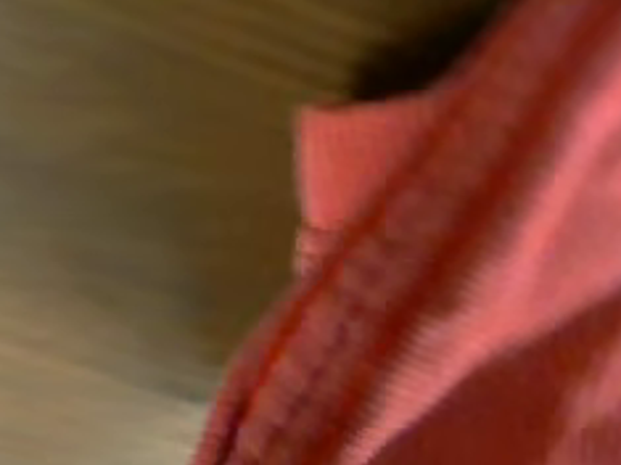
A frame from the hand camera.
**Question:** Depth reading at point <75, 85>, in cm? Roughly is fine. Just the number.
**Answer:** 9

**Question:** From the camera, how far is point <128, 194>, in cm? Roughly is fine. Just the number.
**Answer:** 10

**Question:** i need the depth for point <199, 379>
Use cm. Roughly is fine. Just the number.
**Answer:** 11

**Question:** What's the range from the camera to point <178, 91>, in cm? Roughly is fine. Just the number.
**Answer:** 9

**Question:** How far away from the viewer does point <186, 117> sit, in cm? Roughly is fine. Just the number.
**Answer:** 9

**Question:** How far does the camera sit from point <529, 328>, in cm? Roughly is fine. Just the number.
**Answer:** 11

